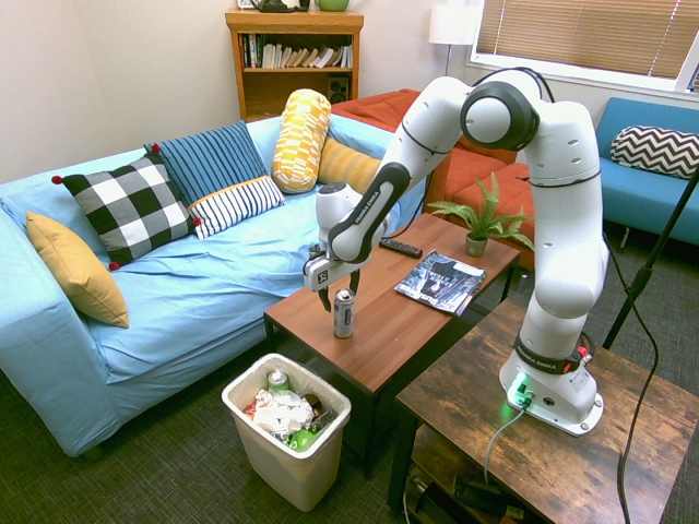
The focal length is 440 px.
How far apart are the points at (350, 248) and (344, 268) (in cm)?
21.5
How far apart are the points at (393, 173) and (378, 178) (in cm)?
3.3
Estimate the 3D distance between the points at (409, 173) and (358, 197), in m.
0.195
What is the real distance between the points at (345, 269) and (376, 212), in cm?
29.4
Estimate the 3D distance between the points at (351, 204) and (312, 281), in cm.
21.4
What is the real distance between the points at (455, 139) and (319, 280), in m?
0.473
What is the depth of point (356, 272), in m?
1.174
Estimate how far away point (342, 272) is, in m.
1.124
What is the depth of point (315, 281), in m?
1.069
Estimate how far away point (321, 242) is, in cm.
105.9
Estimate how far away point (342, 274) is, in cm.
112.7
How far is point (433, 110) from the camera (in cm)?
76.4
